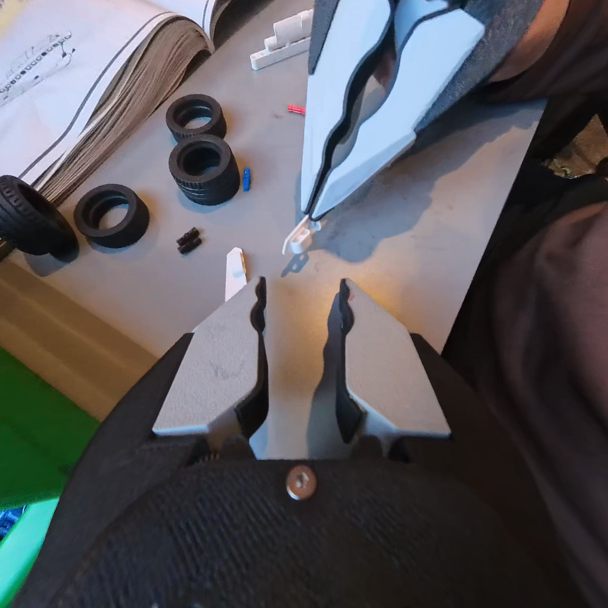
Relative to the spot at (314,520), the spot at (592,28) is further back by 0.126 m.
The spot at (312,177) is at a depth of 0.140 m.
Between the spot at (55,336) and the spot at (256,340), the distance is 0.154 m.
